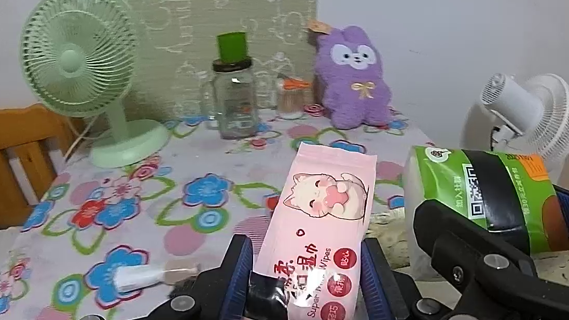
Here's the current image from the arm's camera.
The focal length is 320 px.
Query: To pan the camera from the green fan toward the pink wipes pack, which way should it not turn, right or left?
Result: left
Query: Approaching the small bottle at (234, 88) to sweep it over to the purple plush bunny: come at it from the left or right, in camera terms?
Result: left
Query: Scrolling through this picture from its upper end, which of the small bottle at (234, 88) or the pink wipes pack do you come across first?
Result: the small bottle
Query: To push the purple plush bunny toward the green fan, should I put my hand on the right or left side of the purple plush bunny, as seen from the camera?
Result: right
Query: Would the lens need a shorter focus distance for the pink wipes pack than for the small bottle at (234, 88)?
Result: yes
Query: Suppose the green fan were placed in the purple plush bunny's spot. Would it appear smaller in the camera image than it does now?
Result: yes
